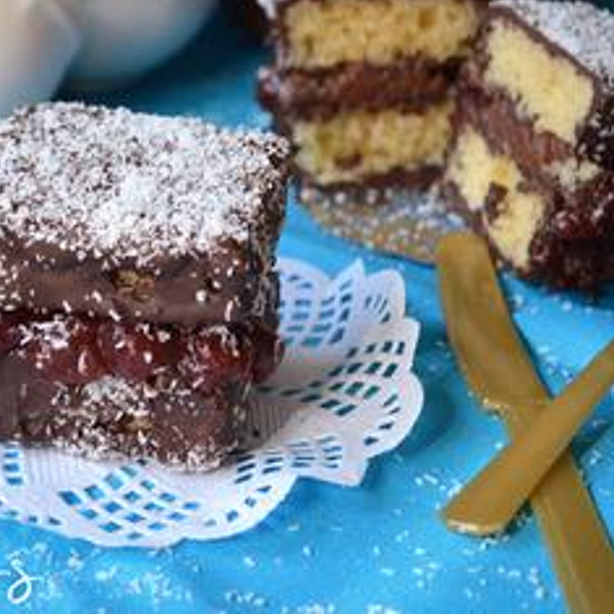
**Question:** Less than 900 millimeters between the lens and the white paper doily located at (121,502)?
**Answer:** yes

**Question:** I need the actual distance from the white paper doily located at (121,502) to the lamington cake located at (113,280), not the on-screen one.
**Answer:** ~41 millimeters

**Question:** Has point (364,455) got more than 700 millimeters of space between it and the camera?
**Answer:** no

